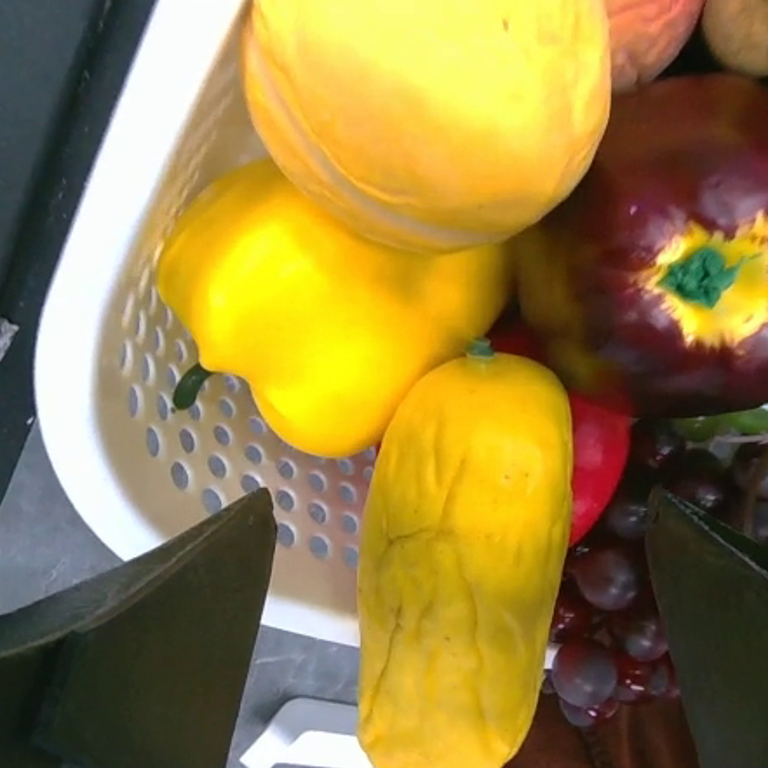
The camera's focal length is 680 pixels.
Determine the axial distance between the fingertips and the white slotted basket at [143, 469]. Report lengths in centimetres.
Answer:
Approximately 0.9 cm.
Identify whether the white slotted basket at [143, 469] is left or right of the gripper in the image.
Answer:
Pretty sure it's left.
